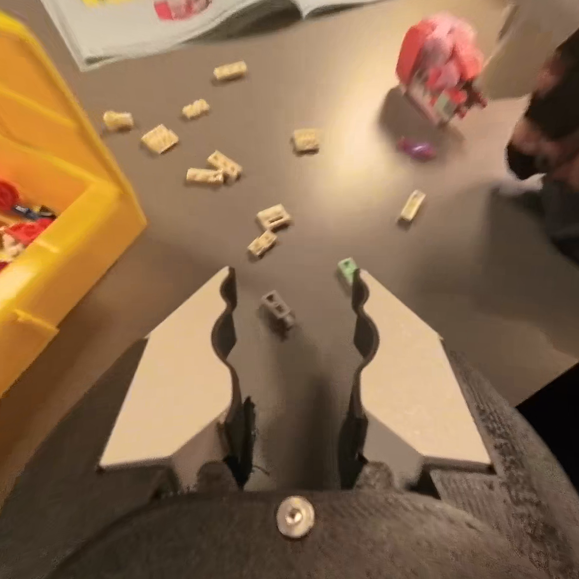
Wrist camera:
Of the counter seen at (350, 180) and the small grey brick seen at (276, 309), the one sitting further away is the counter.
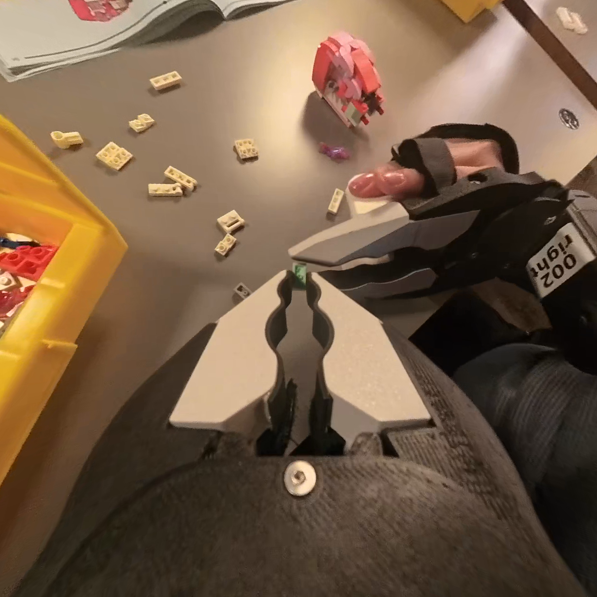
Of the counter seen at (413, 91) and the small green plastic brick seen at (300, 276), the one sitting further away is the counter.
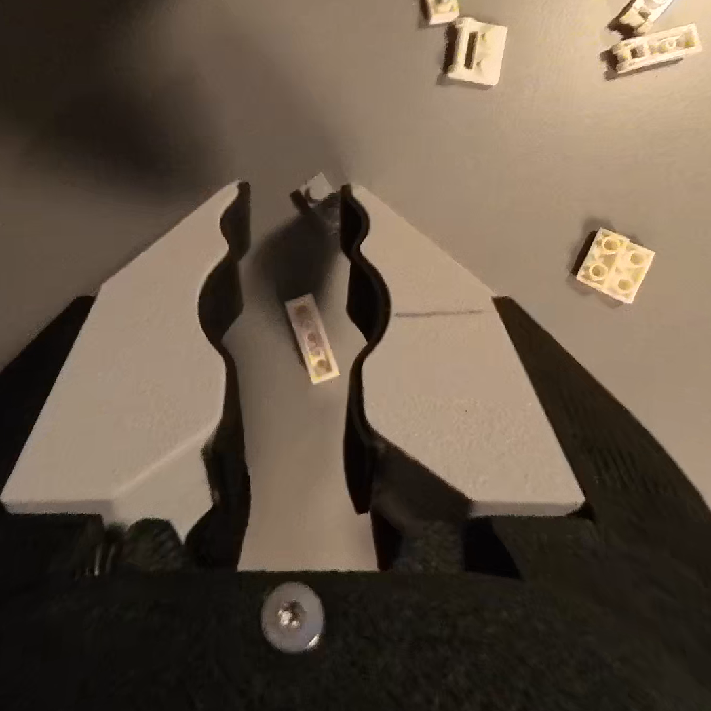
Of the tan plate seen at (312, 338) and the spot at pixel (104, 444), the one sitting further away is the tan plate seen at (312, 338).
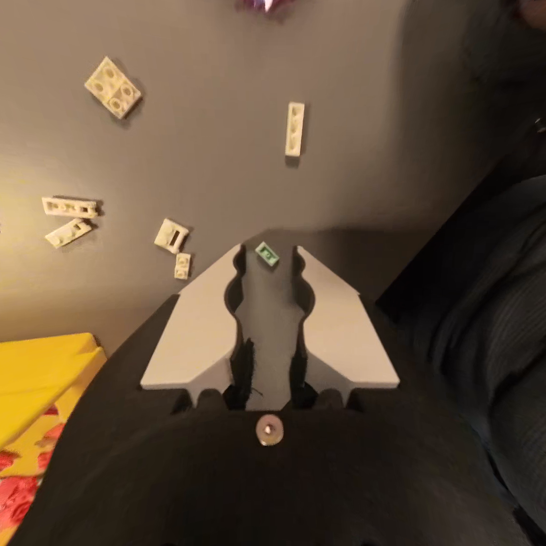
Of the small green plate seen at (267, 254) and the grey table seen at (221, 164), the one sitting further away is the small green plate.
